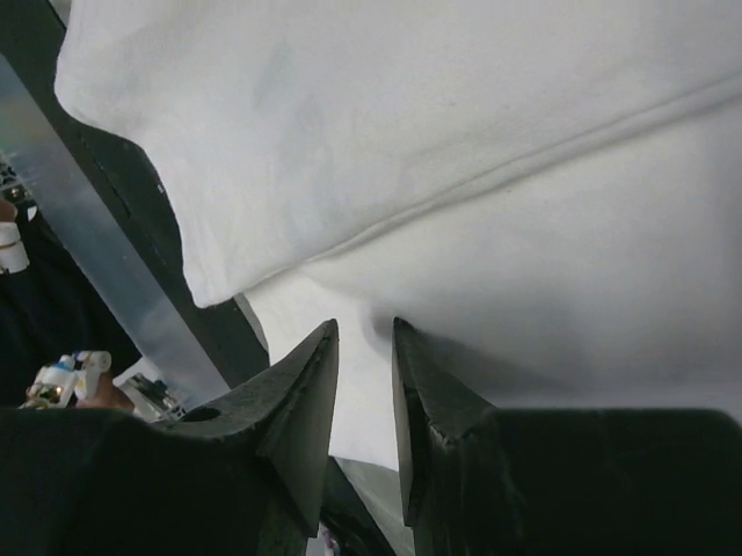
Prompt: From the wrist camera view, is the white cloth seen at (x=299, y=126) on the gripper's left side?
Response: Yes

Prompt: Going 10 mm along the direction the fingers point: short of the white cloth seen at (x=299, y=126) still?
Response: Yes

